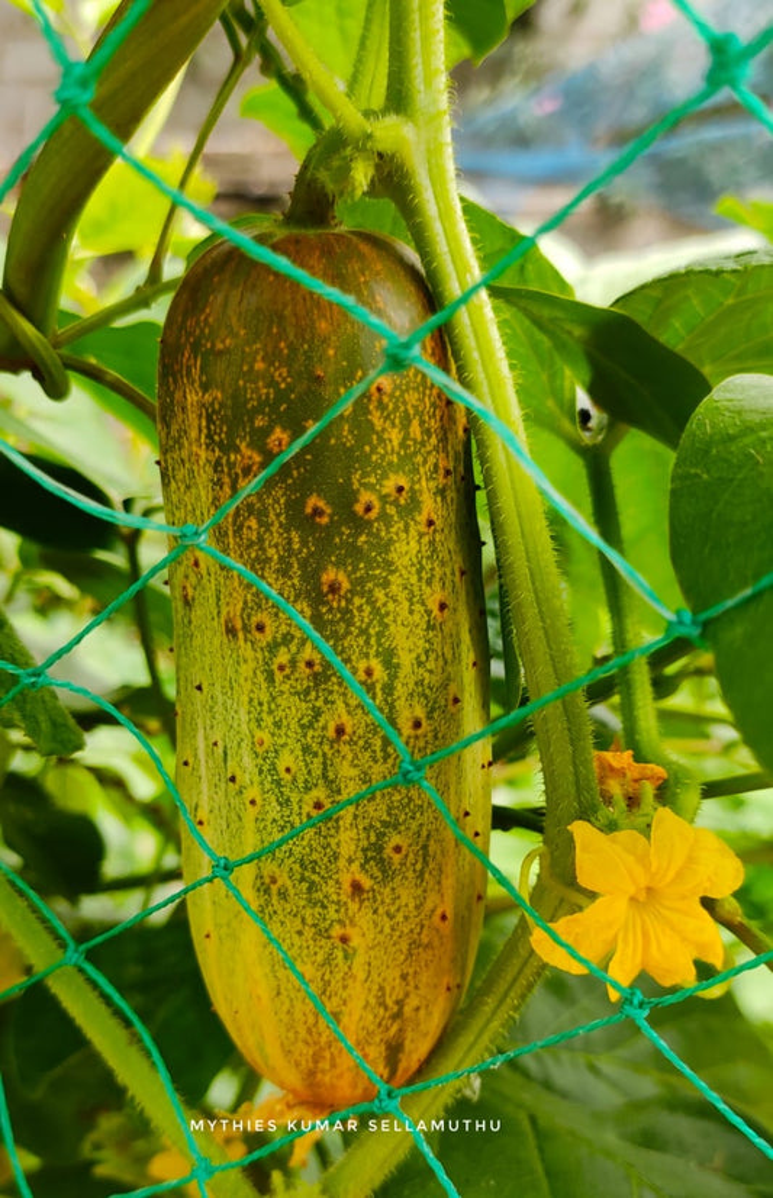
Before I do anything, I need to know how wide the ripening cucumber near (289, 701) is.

6.3cm.

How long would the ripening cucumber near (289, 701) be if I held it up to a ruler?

17.8cm.

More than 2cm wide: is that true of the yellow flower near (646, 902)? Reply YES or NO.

YES.

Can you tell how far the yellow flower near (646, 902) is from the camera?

31.5cm.

